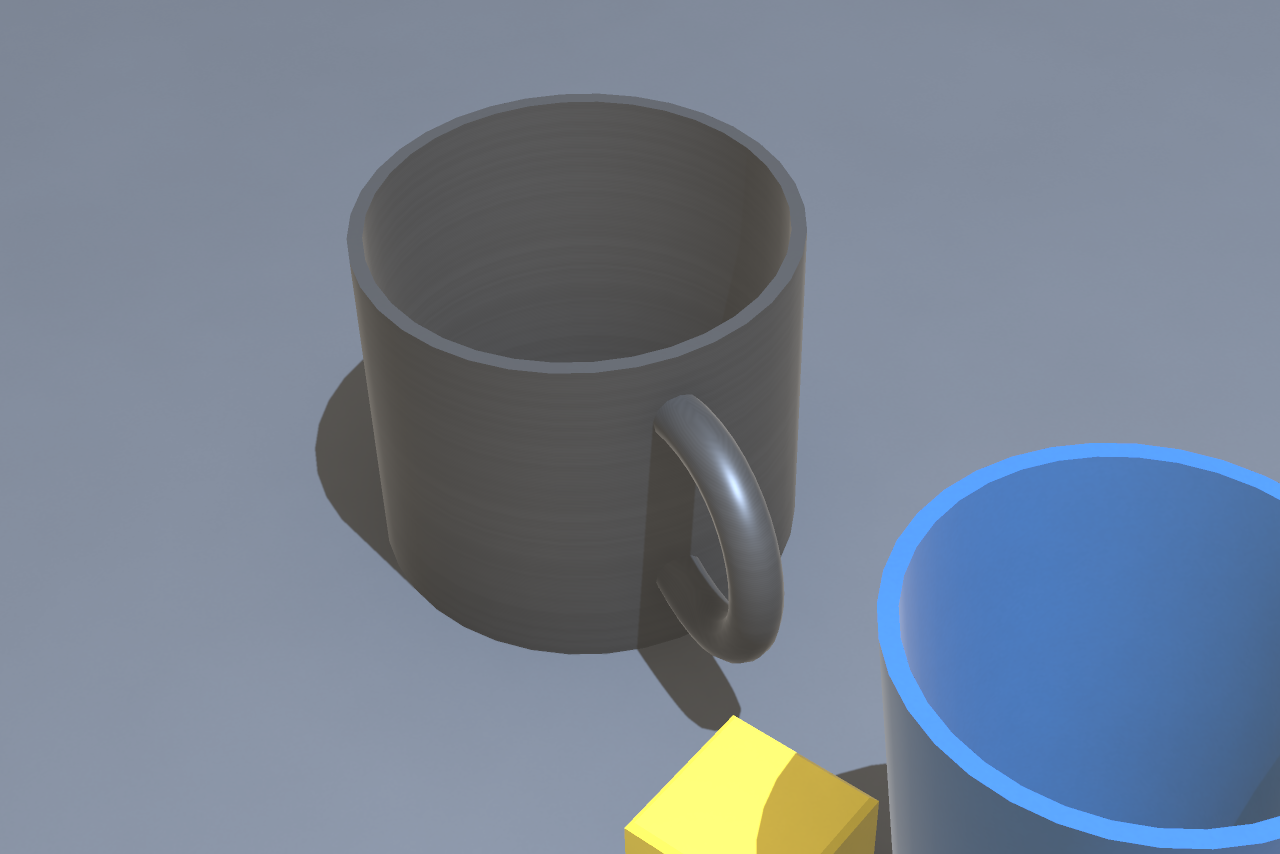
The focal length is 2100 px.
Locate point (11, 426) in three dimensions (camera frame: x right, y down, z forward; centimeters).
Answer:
(-14.4, 0.0, 47.9)

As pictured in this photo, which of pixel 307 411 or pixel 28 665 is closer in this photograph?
pixel 28 665

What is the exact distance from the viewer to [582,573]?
40.9 cm

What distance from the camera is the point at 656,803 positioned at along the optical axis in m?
0.36

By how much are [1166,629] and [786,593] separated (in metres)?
0.12

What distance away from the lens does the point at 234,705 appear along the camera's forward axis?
0.42 m

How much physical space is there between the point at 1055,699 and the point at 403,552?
0.15 m

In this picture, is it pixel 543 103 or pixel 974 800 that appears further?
pixel 543 103

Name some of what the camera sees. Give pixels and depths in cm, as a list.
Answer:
- mug (597,449): 38.7 cm

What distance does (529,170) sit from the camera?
447mm

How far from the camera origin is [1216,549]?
31.4cm

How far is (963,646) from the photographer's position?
1.058 ft

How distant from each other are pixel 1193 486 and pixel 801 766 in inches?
3.61

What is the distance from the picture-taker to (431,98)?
57.4cm

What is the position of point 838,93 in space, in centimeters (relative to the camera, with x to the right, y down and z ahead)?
(5.4, -9.1, 57.2)

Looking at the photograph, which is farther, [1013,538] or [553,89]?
[553,89]

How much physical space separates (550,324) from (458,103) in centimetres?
11.9

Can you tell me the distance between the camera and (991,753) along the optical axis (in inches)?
13.46
